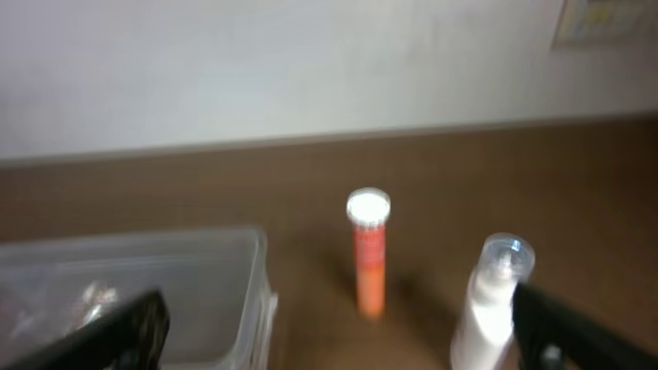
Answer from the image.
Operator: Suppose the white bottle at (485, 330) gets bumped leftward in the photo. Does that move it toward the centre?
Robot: yes
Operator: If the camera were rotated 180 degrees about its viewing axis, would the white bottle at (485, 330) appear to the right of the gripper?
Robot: no
